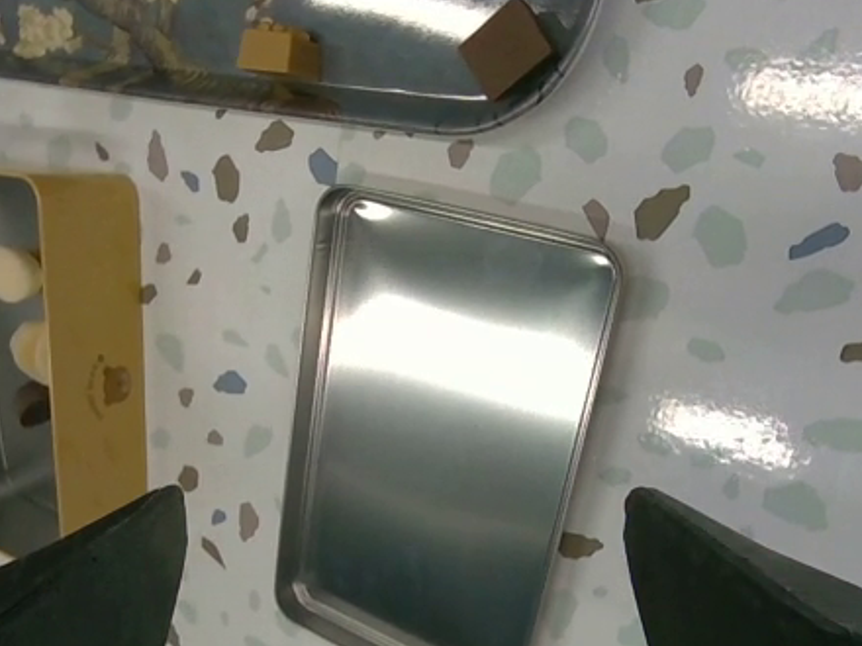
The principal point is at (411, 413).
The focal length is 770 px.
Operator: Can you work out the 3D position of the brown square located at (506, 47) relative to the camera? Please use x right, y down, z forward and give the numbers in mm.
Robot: (28, -109, 228)
